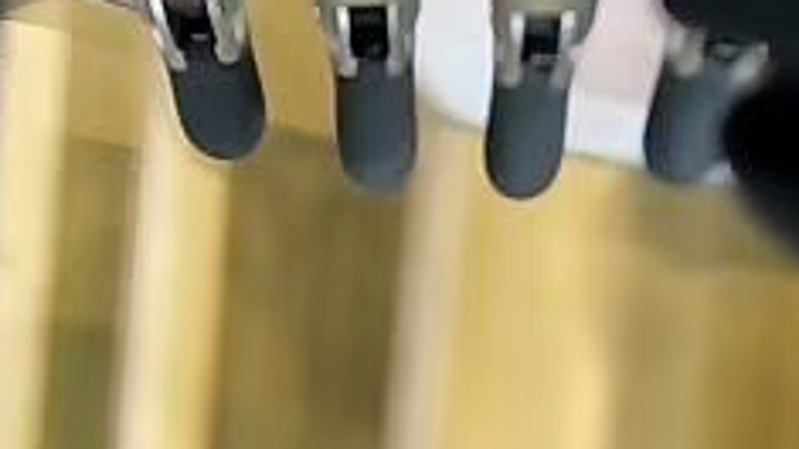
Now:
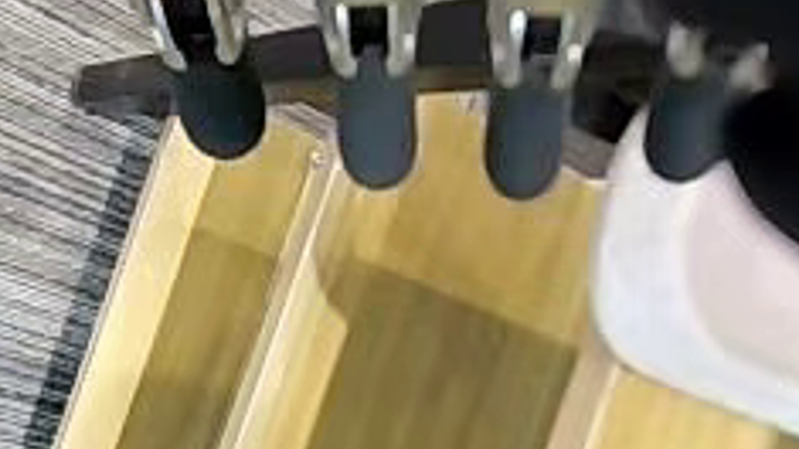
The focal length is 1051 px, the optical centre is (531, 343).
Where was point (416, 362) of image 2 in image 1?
[307, 206]
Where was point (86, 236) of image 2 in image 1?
out of view
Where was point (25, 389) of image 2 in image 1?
out of view
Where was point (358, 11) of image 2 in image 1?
on the gripper
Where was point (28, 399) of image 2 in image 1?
out of view
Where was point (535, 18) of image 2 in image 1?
on the gripper
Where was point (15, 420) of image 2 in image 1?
out of view
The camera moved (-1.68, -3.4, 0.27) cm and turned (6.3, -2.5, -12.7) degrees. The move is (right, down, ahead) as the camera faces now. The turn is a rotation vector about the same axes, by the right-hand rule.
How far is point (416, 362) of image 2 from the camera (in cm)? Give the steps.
Same point in image 1: (307, 206)
Lens distortion: small
Corrected for the turn = (307, 206) rotated by (-6.3, 2.5, 12.7) degrees = (379, 282)
Disparity in y = 282 - 362 = -80 px
Pixels from centre = 282 - 343 = -61 px
Depth = (focal length × move down - pixels from centre × move ahead) / disparity = (1051 × (-3.4) - (-61) × 0.27) / (-80) = (-3573.4 - (-16.47)) / (-80) = -3556.93 / (-80) = 44.5 cm
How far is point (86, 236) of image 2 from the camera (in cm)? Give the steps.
Same point in image 1: out of view, so can't triangulate
Depth ≈ 63.2 cm
